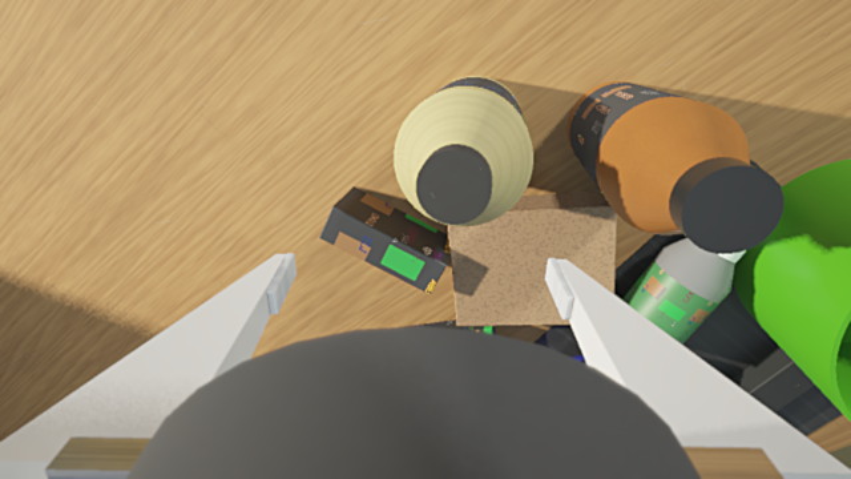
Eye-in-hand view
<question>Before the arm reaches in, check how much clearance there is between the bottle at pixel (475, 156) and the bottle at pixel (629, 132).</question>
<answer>0.029 meters</answer>
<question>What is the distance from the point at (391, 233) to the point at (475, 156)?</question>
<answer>0.148 meters</answer>
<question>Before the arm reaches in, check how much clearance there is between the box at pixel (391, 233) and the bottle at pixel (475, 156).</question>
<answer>0.046 meters</answer>
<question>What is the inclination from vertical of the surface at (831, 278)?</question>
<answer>0°</answer>
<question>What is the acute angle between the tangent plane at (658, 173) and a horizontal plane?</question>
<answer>66°</answer>
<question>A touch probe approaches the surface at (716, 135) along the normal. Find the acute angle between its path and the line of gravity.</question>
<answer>66°</answer>
